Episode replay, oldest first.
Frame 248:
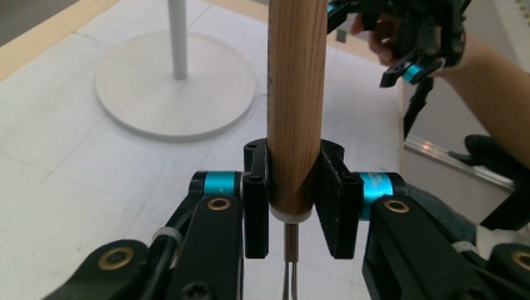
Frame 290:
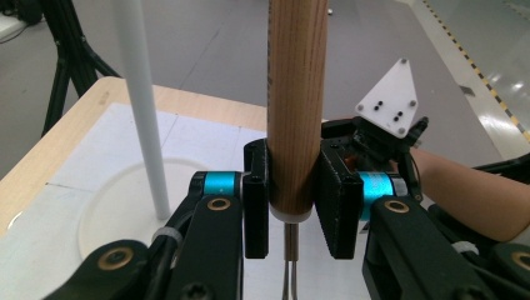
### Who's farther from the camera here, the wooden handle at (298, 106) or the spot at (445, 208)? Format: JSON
{"answer": "spot at (445, 208)"}

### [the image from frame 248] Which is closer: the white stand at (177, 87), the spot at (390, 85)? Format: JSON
{"answer": "spot at (390, 85)"}

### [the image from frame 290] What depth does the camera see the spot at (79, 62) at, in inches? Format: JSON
{"answer_in": 44.5}

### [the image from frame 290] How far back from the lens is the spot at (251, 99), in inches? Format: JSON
{"answer_in": 62.0}

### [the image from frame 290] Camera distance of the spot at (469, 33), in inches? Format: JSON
{"answer_in": 122.6}

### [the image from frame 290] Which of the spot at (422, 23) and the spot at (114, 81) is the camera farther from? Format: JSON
{"answer": "spot at (422, 23)"}

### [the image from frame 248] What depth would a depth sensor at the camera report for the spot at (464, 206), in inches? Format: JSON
{"answer_in": 43.2}

